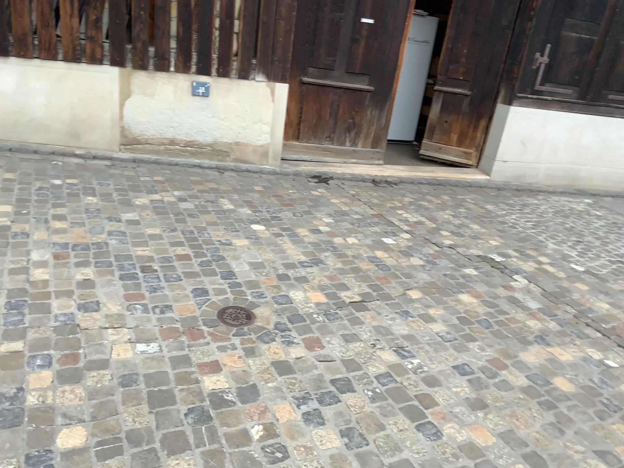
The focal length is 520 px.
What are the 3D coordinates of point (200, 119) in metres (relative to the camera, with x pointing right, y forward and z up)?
(-0.96, 4.65, 1.03)

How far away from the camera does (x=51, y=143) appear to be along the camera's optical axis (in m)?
4.34

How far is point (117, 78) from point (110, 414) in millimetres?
3271

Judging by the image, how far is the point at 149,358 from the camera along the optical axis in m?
2.13

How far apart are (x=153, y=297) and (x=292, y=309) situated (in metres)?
0.70

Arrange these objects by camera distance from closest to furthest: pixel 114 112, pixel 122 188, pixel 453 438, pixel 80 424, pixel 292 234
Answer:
1. pixel 80 424
2. pixel 453 438
3. pixel 292 234
4. pixel 122 188
5. pixel 114 112

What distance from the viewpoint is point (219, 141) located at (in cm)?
478

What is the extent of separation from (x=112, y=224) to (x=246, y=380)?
1652 millimetres

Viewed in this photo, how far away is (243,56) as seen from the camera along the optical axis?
14.9 ft

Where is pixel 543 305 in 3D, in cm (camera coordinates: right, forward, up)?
(142, 311, -42)

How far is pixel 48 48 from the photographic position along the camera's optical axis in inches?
159

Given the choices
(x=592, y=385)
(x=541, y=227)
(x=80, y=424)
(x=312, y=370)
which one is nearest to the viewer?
(x=80, y=424)

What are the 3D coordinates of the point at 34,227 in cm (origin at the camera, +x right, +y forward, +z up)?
(-160, 304, 4)

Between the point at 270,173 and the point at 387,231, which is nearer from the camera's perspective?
the point at 387,231

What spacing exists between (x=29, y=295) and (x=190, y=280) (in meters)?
0.76

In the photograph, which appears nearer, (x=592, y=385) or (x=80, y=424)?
(x=80, y=424)

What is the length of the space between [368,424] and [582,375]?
118cm

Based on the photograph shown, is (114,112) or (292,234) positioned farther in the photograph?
(114,112)

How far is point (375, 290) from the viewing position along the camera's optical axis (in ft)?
9.86

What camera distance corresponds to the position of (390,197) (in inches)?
190

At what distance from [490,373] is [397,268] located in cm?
108

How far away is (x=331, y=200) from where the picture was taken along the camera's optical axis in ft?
14.6

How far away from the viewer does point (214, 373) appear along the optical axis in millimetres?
2111
